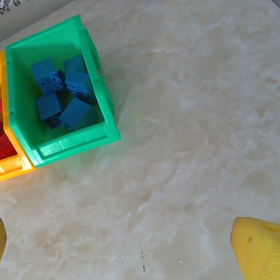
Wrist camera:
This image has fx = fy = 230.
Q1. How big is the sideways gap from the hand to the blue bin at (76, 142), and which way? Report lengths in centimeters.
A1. Probably 5.1 centimeters left.

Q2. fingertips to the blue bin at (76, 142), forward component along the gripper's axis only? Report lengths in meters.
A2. Approximately 0.195 meters.

